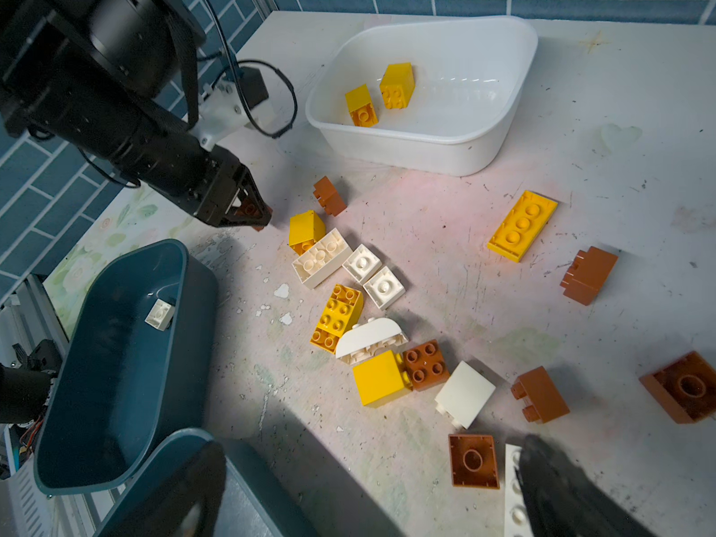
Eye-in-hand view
Comparing how far the spot at pixel x=432, y=451 and the spot at pixel x=68, y=499 are from the camera, the farther is the spot at pixel x=68, y=499.
Of the two, the spot at pixel x=39, y=473 and the spot at pixel x=559, y=383, the one nearest the camera is the spot at pixel x=559, y=383.
The distance between the lens and the spot at pixel x=699, y=44 is thirty-one centimetres.
As the crow flies, the spot at pixel x=39, y=473 to the spot at pixel x=432, y=451 is thirty-eight centimetres.
The camera is separated from the spot at pixel x=163, y=420 by twenty-eight centimetres.
The spot at pixel x=476, y=268 sits twenty-nine centimetres from the camera.
